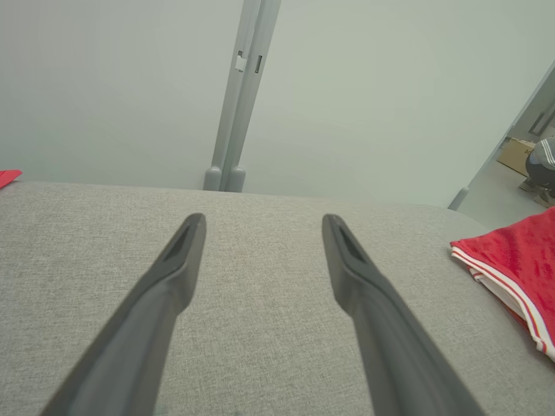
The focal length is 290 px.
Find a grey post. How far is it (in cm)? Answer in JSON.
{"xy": [242, 91], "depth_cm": 60.7}
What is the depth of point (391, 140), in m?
0.827
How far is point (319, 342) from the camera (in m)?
0.216
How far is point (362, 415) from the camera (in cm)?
18.1
